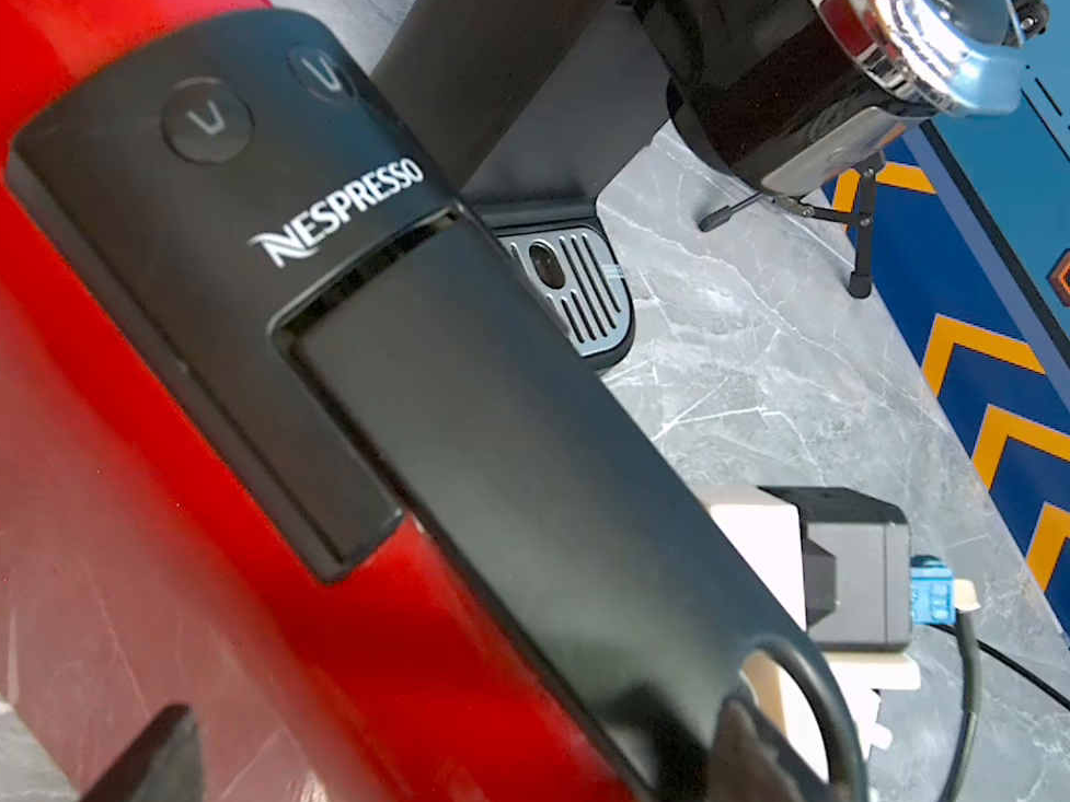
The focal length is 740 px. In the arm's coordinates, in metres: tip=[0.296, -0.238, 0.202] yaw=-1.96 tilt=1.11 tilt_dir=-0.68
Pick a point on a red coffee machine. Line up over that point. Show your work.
Red coffee machine: pixel (69, 246)
Spot straight below the gripper: (429, 745)
Gap right in the picture ≈ -0.059 m
Gap up in the picture ≈ 0.052 m
Picture right, in the arm's axes = (cos(yaw), sin(yaw)) = (cos(-1.96), sin(-1.96)) = (-0.379, -0.925)
Picture up, in the arm's axes = (-sin(yaw), cos(yaw)) = (0.925, -0.379)
Move = gap right × picture right + gap up × picture up = -0.059 × (-0.379, -0.925) + 0.052 × (0.925, -0.379) = (0.070, 0.035) m
Goal = tip + move = (0.296, -0.238) + (0.070, 0.035) = (0.366, -0.203) m
Distance to move = √(0.070² + 0.035²) = 0.078 m
Lined up already (within 0.02 m)? 0.078 ≥ 0.02, so no
